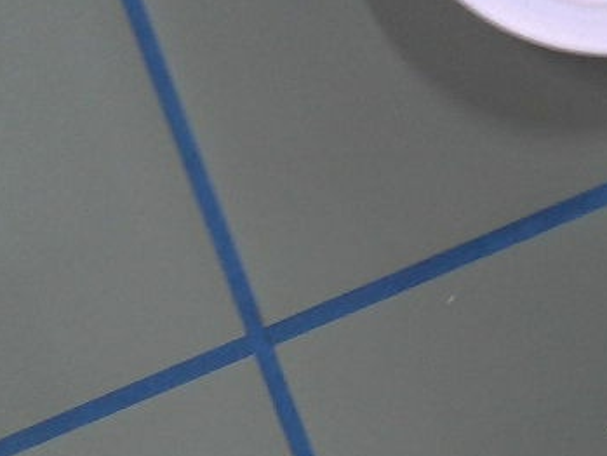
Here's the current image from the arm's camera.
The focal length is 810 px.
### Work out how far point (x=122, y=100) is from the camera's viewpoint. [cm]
40.4

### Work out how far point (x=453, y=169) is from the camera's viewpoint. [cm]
37.2

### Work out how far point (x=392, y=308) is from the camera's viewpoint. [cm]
37.5

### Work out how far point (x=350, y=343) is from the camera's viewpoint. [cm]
37.8

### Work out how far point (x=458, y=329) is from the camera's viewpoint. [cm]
36.8

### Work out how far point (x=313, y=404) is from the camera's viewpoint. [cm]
38.0

